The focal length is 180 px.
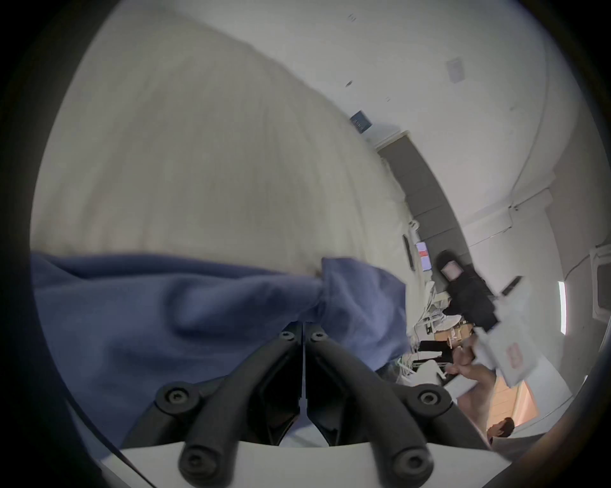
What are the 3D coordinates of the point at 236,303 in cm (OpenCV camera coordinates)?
(-4.8, 4.1, 11.6)

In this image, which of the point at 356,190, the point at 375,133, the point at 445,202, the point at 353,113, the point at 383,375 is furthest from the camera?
the point at 375,133

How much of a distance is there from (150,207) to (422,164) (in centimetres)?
135.8

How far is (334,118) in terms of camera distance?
0.637 m

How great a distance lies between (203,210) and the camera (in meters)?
0.128

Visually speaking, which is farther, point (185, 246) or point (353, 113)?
point (353, 113)

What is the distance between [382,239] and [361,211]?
0.390 ft

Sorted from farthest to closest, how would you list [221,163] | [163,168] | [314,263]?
[314,263] → [221,163] → [163,168]

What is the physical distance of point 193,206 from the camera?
122 mm

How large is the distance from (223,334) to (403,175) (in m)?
1.303

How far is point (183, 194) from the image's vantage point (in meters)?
0.117

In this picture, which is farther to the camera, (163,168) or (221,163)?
(221,163)

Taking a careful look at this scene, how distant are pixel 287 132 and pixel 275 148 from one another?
0.074 m

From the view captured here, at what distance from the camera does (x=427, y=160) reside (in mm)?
1483

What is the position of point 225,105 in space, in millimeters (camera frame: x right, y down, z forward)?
(-106, -185, 177)

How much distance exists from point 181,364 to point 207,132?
20.7 centimetres

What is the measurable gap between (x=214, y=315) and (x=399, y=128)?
63.53 inches

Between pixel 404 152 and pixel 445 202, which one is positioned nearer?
pixel 445 202

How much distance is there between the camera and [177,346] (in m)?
0.083

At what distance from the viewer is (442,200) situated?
0.872m

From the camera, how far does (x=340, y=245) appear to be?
0.274m

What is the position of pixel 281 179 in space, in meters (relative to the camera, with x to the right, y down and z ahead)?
(-0.031, -0.083, 0.216)

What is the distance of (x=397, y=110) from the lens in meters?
0.955
